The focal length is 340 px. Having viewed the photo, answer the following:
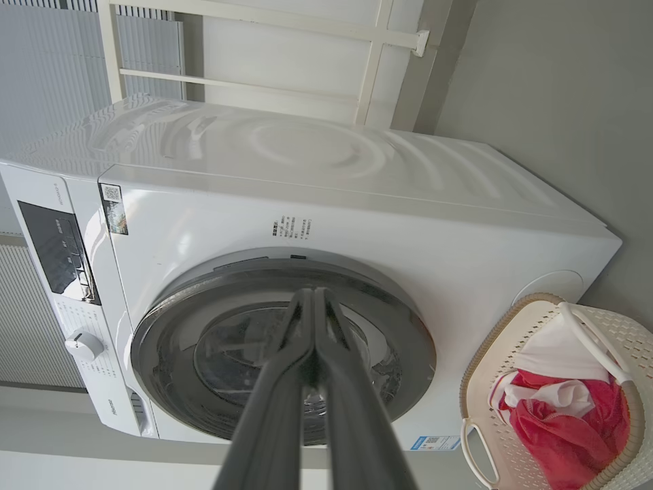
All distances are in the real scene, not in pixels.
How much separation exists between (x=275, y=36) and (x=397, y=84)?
1.529 feet

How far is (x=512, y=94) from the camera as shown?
0.805 metres

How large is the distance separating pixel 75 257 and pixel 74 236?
0.114 ft

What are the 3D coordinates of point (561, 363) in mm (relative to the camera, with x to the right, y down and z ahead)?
(340, 171, 488)

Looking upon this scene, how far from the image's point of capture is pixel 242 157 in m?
0.515

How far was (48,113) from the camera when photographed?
1082 mm

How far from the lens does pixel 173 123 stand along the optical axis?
62.6cm

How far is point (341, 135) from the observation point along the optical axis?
2.475 ft

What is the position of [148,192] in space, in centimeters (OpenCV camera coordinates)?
(-21.4, -6.4, 39.1)

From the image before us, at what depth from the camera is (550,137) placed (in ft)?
2.211

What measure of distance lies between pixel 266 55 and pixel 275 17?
128 mm

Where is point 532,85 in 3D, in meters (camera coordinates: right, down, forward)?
(0.430, -0.334, 0.747)

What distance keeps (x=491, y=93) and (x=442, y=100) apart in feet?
0.860

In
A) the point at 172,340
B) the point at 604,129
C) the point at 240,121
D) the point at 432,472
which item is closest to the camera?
the point at 172,340

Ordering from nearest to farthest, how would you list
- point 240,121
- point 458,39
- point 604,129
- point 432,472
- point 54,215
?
point 54,215 < point 604,129 < point 240,121 < point 432,472 < point 458,39

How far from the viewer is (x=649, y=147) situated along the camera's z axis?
48.6 centimetres

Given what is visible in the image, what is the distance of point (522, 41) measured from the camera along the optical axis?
794 mm

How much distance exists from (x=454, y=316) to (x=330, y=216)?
26.4 centimetres

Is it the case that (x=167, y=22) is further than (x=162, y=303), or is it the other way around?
(x=167, y=22)

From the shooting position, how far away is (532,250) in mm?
474

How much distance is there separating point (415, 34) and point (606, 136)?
0.822 meters

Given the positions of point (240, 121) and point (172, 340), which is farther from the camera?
point (240, 121)
